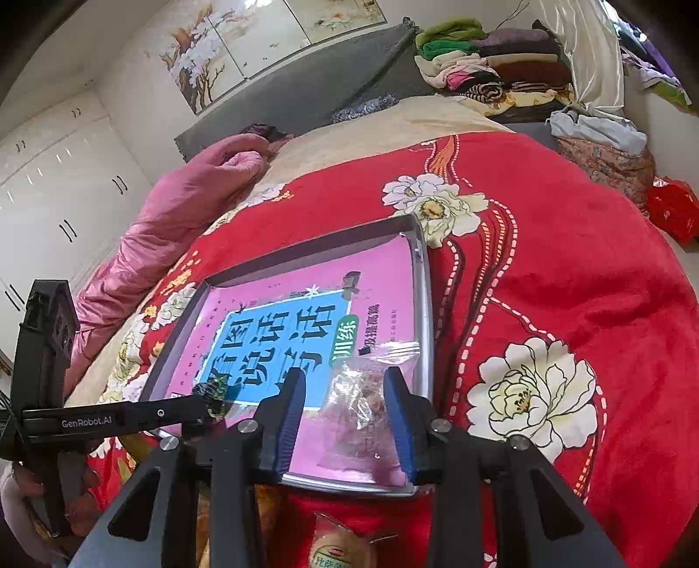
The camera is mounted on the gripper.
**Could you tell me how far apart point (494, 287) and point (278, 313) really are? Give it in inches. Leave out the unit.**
7.9

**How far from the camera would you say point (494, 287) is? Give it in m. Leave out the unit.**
0.175

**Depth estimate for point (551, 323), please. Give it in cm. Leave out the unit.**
14.5

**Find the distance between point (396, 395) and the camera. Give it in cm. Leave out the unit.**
10.1

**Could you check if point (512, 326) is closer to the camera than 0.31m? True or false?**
True

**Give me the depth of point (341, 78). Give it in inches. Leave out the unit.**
54.1

